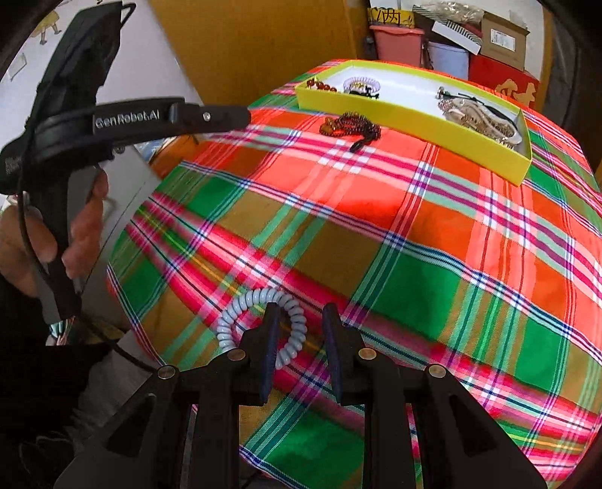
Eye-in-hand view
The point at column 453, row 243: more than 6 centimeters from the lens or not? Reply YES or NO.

YES

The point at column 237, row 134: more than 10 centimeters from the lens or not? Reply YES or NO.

YES

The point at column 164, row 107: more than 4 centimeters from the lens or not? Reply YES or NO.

YES

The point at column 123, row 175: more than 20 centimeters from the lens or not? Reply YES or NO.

YES

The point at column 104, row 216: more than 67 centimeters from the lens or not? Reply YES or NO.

NO

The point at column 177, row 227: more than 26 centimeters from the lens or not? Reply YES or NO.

NO

